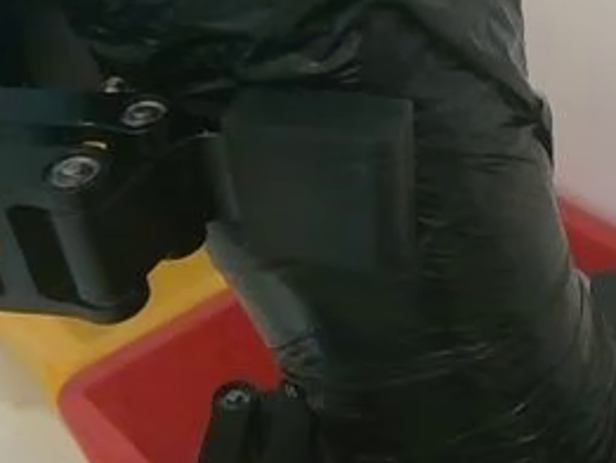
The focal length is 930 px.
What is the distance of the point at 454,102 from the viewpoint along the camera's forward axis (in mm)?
98

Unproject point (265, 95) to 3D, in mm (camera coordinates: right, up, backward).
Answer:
(-4, 14, -97)

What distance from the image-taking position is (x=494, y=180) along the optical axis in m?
0.10

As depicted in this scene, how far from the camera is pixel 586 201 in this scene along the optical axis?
1.487 ft

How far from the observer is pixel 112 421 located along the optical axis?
1.269 feet

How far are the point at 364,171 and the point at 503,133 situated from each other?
0.02m

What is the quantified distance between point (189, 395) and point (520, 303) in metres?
0.32

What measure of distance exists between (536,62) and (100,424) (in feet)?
0.85

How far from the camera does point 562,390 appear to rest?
0.12 metres

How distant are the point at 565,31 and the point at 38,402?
301 mm

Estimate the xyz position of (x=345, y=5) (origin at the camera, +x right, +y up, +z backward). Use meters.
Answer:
(0.004, 0.022, -0.089)

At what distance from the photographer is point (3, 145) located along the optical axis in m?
0.10

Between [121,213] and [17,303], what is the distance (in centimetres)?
1.4

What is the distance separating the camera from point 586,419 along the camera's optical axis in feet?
0.41

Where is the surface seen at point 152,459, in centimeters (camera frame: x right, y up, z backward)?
(-6.3, -9.4, -41.3)

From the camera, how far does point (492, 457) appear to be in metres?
0.12

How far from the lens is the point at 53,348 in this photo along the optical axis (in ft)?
1.29
